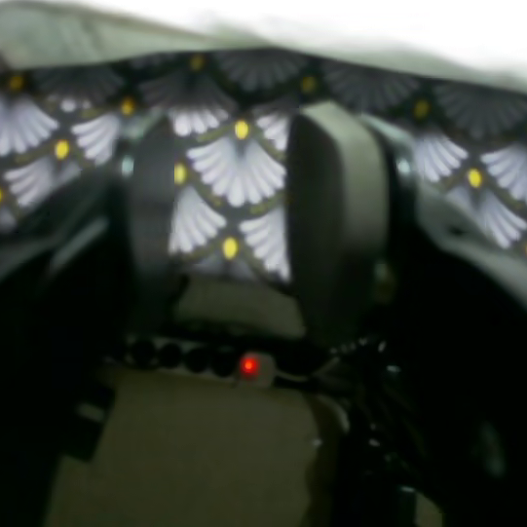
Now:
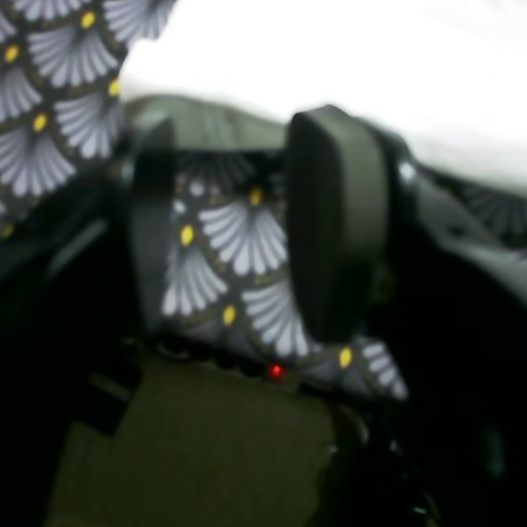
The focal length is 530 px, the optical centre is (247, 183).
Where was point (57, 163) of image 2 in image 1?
out of view
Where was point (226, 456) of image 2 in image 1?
[210, 462]
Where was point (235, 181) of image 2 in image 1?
[105, 94]
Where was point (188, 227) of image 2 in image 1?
[60, 142]
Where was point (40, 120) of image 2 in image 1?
out of view
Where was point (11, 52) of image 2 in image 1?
out of view
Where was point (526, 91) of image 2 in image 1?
out of view
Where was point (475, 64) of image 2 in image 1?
out of view
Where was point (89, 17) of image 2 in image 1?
out of view
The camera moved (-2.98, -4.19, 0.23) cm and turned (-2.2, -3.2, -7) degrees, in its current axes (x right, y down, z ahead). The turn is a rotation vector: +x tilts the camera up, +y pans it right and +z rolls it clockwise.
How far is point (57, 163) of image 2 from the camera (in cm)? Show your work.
In image 1: out of view, so can't triangulate
Depth ≈ 17.8 cm
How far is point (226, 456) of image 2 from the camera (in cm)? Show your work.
In image 1: (210, 462)
Lens distortion: small
With the camera's turn undone = (210, 462) rotated by (2.2, 3.2, 7) degrees = (208, 431)
Disparity in y = 431 - 456 = -25 px
Pixels from centre = 431 - 183 = 248 px
Depth = (focal length * move down - pixels from centre * move ahead) / disparity = (530 * (-4.19) - 248 * 0.23) / (-25) = (-2220.7 - 57.04) / (-25) = -2277.74 / (-25) = 91.1 cm
